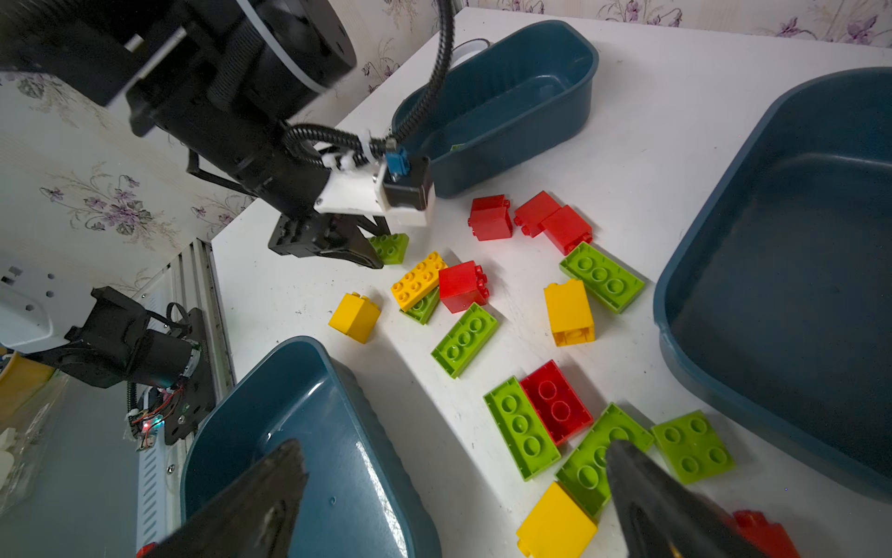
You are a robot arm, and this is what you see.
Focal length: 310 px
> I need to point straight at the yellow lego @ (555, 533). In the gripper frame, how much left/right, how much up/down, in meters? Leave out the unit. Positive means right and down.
0.064, 0.126
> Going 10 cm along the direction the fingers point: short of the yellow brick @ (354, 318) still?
yes
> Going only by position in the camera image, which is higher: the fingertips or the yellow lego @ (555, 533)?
the fingertips
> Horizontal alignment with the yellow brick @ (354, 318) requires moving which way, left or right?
left
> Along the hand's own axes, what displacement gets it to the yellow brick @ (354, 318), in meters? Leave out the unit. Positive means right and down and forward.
-0.100, 0.102, 0.220
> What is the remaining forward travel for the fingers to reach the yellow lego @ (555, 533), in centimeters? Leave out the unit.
4.0
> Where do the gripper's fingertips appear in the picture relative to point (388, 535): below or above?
above
